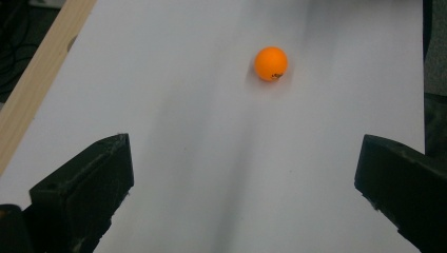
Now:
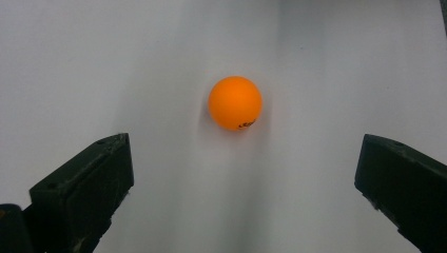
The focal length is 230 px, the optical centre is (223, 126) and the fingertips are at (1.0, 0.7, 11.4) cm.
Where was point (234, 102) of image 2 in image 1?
[270, 60]
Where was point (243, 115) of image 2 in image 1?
[275, 68]
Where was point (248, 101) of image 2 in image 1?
[279, 60]
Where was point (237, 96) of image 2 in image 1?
[273, 56]
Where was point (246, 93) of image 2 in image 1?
[278, 55]
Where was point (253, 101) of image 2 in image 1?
[282, 61]
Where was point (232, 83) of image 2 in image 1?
[270, 49]
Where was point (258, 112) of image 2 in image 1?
[285, 69]
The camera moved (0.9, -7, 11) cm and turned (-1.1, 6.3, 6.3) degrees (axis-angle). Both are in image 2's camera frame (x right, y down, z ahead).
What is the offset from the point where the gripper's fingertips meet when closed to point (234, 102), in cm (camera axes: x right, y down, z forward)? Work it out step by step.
Same point in image 1: (270, 60)
Lens distortion: small
Corrected for the turn = (270, 60) rotated by (1.1, -6.3, -6.3) degrees = (237, 53)
Shift in y = 53 - 102 = -49 px
Pixels from centre = 53 - 126 = -73 px
Depth = (focal length * move down - pixels from centre * move ahead) / shift = (230 * (-7) - (-73) * 11) / (-49) = (-1610 - (-803)) / (-49) = -807 / (-49) = 16.5 cm
Right of the camera = (x - centre x) * depth / focal length = (234 - 223) * 16.5 / 230 = 0.8 cm
Down from the camera = (y - centre y) * depth / focal length = (102 - 126) * 16.5 / 230 = -1.7 cm
Offset = (right, down, depth) - fingertips = (0.8, -1.7, 16.5) - (1.0, 0.7, 11.4) = (-0.2, -2.4, 5.1) cm
Between the fingers? no
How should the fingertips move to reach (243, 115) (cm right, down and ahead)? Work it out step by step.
Same point in image 1: (275, 68)
Lens distortion: small
Corrected for the turn = (275, 68) rotated by (1.1, -6.3, -6.3) degrees = (242, 60)
Shift in y = 60 - 115 = -55 px
Pixels from centre = 60 - 126 = -66 px
Depth = (focal length * move down - pixels from centre * move ahead) / shift = (230 * (-7) - (-66) * 11) / (-55) = (-1610 - (-726)) / (-55) = -884 / (-55) = 16.1 cm
Right of the camera = (x - centre x) * depth / focal length = (243 - 223) * 16.1 / 230 = 1.4 cm
Down from the camera = (y - centre y) * depth / focal length = (115 - 126) * 16.1 / 230 = -0.8 cm
Offset = (right, down, depth) - fingertips = (1.4, -0.8, 16.1) - (1.0, 0.7, 11.4) = (0.4, -1.5, 4.7) cm
Between the fingers? no
